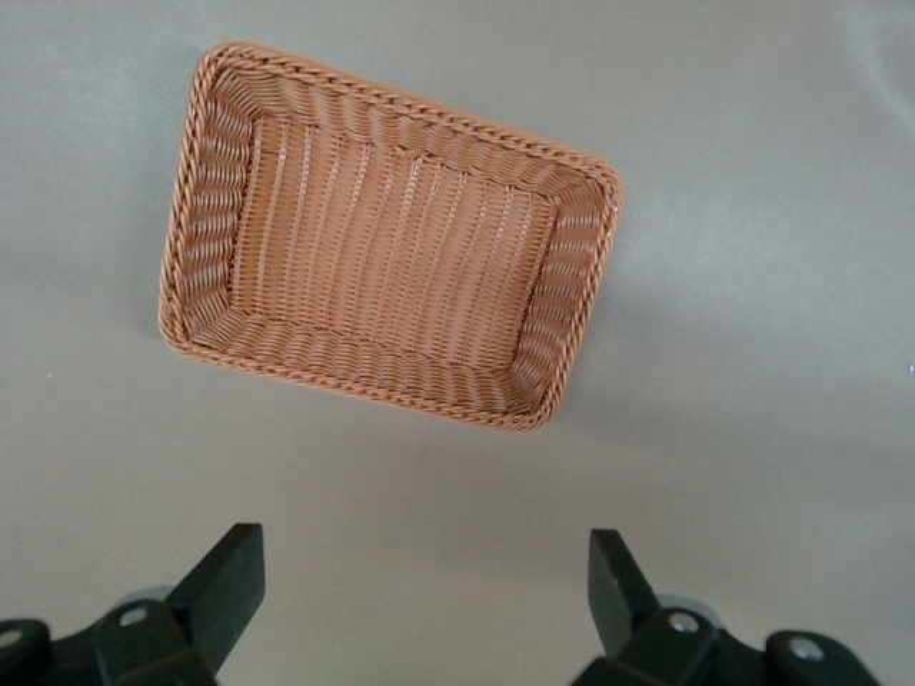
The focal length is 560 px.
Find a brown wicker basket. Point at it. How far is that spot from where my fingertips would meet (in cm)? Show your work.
Where the fingertips would meet: pixel (427, 558), depth ≈ 16.4 cm
Brown wicker basket: pixel (376, 243), depth ≈ 49.9 cm
Forward = object depth - fingertip depth = 49.9 - 16.4 = 33.5 cm
Right of the fingertips ≈ -6.6 cm
Down from the fingertips ≈ -15.7 cm
Straight-line distance = √(forward² + right² + down²) = √(33.5² + (-6.6)² + (-15.7)²) = 37.6 cm
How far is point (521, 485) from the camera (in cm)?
59.1
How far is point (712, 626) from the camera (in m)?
0.105
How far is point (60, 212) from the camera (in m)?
0.463
